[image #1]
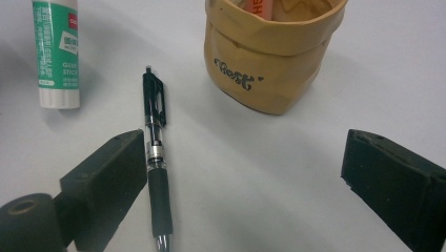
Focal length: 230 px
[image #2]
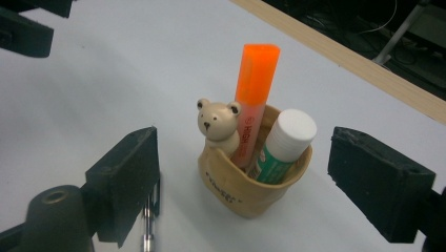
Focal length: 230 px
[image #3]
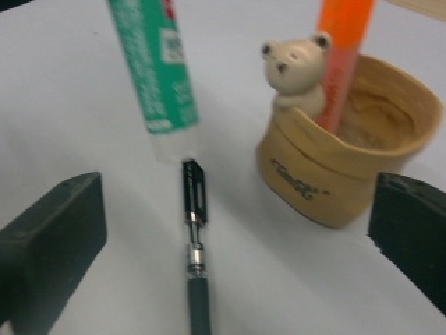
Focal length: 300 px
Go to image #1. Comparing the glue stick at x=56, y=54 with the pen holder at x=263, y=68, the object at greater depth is the glue stick.
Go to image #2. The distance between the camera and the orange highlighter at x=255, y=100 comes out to 0.16 m.
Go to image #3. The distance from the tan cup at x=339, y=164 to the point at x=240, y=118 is 0.12 m.
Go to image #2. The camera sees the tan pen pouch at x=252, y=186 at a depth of 0.15 m.
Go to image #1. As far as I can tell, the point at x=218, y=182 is 0.14 m from the camera.
